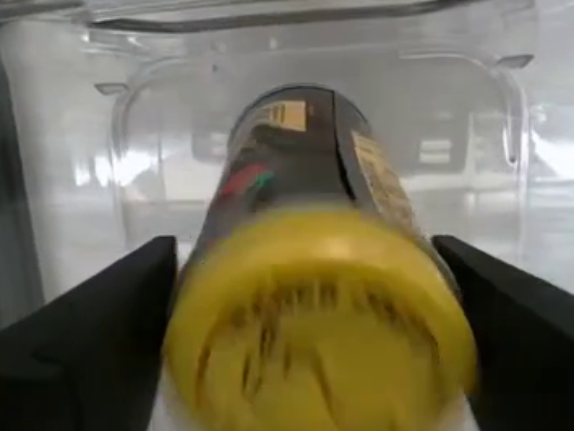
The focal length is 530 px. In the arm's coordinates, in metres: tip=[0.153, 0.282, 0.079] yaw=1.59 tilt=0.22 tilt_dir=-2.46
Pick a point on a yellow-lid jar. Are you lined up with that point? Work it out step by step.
Yellow-lid jar: at (315, 305)
Where the gripper would land: (308, 263)
Error right in the picture ≈ 0.002 m
Error up in the picture ≈ 0.006 m (as if seen from straight overhead; perspective puts the point's pixel below the landing spot)
Picture right, in the arm's axes = (cos(yaw), sin(yaw)) = (cos(1.59), sin(1.59)) = (-0.019, 1.000)
Picture up, in the arm's axes = (-sin(yaw), cos(yaw)) = (-1.000, -0.019)
Move = error right · picture right + error up · picture up = 0.002 · (-0.019, 1.000) + 0.006 · (-1.000, -0.019) = (-0.006, 0.002) m
Goal = tip + move = (0.153, 0.282) + (-0.006, 0.002) = (0.147, 0.284) m
Distance to move = √((-0.006)² + 0.002²) = 0.006 m
Lined up (within 0.02 m)? 0.006 < 0.02, so yes
